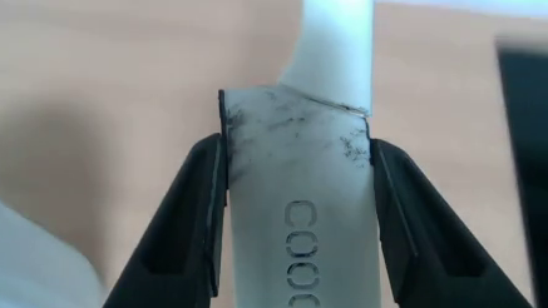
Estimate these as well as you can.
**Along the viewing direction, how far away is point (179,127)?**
roughly 43.5 cm

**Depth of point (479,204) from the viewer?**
roughly 39.5 cm

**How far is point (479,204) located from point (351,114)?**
roughly 32.4 cm

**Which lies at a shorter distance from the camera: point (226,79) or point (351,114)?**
point (351,114)

